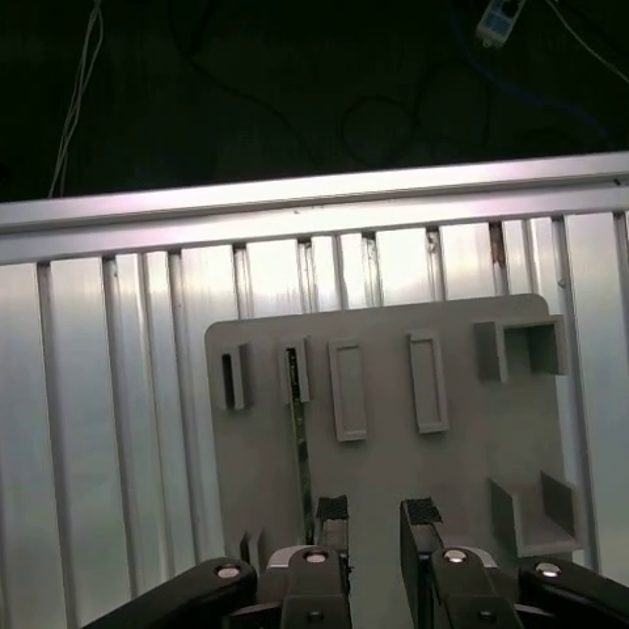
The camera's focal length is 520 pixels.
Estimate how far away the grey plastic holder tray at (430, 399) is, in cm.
31.2
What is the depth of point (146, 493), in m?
0.31
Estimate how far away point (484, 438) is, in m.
0.31
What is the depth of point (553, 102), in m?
1.17
